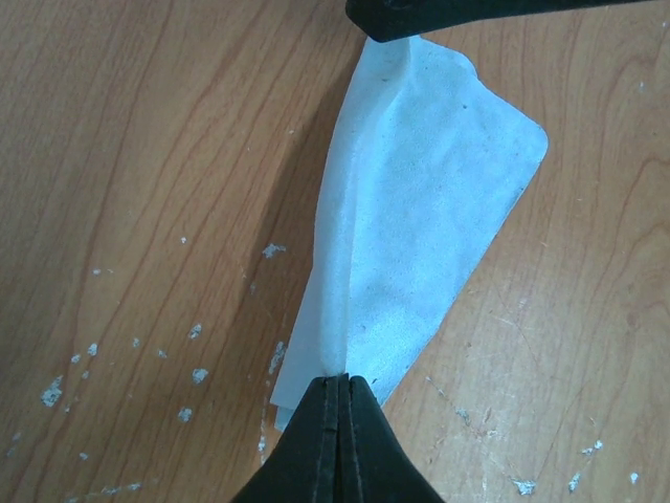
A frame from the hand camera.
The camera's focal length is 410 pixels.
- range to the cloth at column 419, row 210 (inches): 5.5
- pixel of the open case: Not in view.
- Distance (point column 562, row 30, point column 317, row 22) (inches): 3.9
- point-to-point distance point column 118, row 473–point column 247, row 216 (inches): 3.4
